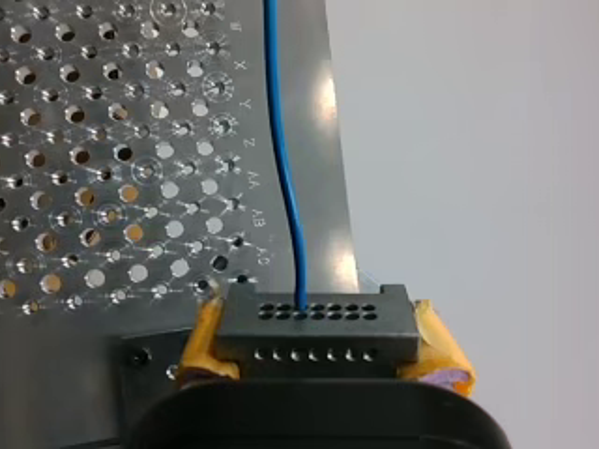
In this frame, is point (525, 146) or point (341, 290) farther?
point (525, 146)

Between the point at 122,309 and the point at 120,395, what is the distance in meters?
0.04

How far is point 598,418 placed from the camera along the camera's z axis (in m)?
0.35

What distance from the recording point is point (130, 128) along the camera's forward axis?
11.13 inches

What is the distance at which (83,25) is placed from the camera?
28.1 centimetres

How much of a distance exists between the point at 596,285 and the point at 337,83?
0.676ft

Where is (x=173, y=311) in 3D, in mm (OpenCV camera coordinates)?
(-63, 44, 282)

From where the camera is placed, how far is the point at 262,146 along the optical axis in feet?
0.97

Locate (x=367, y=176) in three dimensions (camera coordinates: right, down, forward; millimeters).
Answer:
(39, -27, 319)

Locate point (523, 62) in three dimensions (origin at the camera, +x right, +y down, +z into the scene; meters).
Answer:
(0.136, -0.098, 0.345)

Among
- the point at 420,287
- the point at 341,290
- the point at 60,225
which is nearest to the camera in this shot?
the point at 60,225

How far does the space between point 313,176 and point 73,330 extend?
0.14m

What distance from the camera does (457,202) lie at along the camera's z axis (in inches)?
13.11

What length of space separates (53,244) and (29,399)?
74mm

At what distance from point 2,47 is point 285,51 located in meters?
0.14

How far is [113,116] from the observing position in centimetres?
28.2

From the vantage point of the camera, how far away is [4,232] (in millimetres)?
269

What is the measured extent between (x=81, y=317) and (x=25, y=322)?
0.03 metres

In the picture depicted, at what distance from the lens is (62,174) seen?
0.28 metres

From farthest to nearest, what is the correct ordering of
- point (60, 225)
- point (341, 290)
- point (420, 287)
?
point (420, 287) > point (341, 290) > point (60, 225)

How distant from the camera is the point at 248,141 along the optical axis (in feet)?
0.96

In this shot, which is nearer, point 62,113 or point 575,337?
point 62,113

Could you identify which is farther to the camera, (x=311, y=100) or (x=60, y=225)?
(x=311, y=100)
